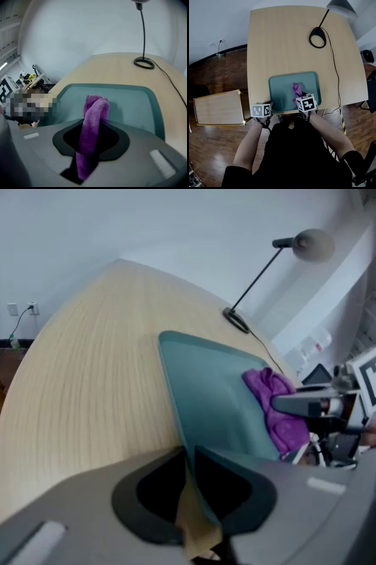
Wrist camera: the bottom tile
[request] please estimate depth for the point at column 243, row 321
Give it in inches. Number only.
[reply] 22.7
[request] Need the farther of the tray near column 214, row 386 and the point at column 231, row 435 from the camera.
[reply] tray near column 214, row 386
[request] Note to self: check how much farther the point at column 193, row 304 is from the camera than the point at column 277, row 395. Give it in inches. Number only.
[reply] 8.6
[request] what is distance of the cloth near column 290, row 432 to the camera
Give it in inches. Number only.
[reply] 6.2
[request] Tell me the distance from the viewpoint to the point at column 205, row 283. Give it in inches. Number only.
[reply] 29.7
